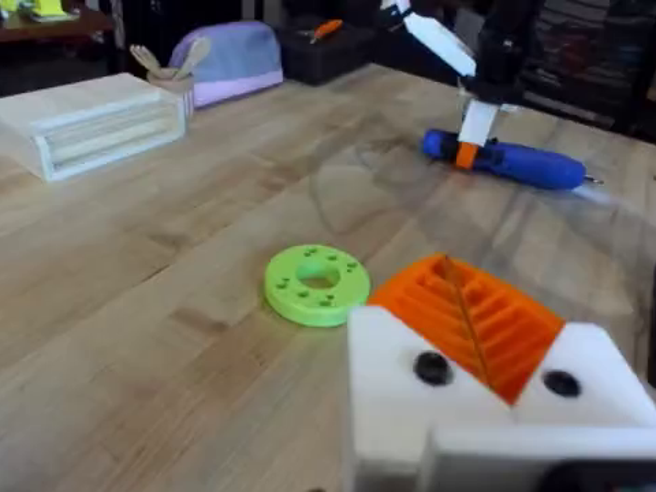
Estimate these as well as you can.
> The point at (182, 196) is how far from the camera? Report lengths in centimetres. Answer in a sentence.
The camera sees the point at (182, 196) at a depth of 53.7 cm.
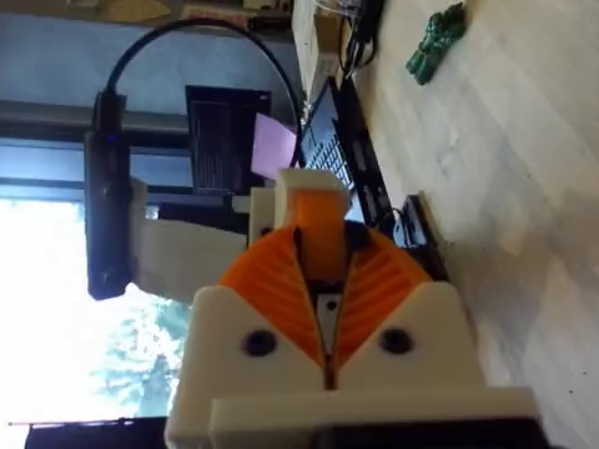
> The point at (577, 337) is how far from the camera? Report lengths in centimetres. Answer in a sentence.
The camera sees the point at (577, 337) at a depth of 28.3 cm.
